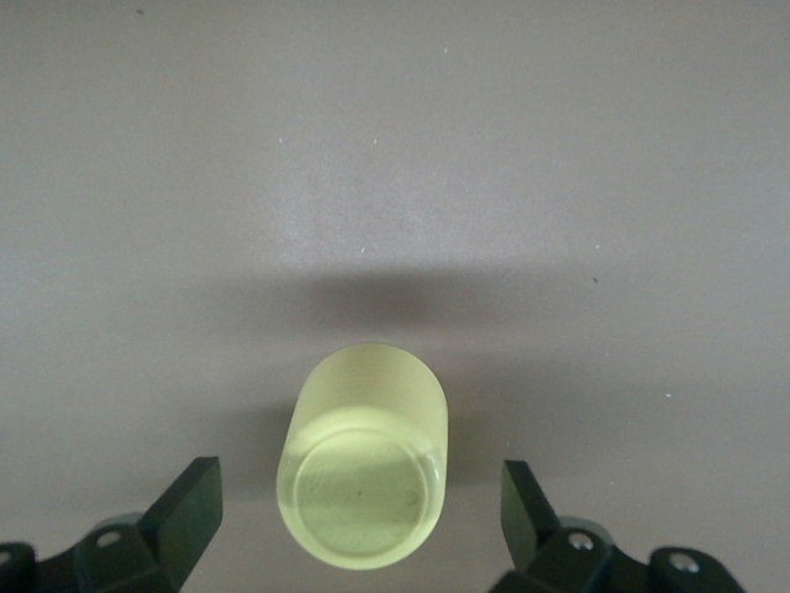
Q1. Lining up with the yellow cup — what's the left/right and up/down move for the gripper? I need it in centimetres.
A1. I'd say 0.1 centimeters left and 0.6 centimeters up.

